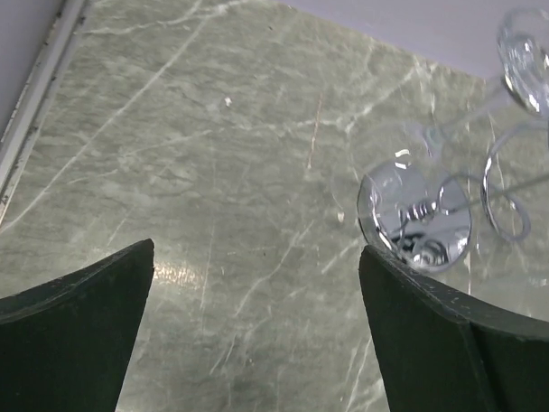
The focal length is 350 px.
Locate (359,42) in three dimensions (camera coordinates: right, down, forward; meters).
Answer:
(0.117, -0.224, 0.487)

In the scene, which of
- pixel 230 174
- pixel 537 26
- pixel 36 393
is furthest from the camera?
pixel 537 26

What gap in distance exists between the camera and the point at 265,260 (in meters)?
0.368

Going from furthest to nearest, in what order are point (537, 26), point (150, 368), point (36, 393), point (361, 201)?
1. point (537, 26)
2. point (361, 201)
3. point (150, 368)
4. point (36, 393)

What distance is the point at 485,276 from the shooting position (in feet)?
1.446

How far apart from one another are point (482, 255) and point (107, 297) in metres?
0.466

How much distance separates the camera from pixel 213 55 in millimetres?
417

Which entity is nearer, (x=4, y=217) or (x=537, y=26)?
(x=4, y=217)

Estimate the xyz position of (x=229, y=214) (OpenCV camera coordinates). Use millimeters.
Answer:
(-47, 9, 371)

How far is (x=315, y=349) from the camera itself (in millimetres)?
358

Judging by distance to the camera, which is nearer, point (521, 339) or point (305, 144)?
point (521, 339)

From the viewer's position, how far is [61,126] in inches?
13.65

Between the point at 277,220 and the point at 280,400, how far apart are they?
0.177m

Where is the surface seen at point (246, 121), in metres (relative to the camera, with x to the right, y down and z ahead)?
(-0.033, -0.097, 0.405)

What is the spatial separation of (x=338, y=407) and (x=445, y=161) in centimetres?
33.2

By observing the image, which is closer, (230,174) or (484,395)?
(484,395)

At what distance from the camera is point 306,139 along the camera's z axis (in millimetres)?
422

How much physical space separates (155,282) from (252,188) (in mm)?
138

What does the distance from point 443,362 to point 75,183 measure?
1.149ft

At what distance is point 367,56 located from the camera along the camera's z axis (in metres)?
0.484

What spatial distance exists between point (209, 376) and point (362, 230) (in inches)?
8.80

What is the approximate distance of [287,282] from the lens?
369 millimetres

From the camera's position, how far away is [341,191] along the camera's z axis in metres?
0.416
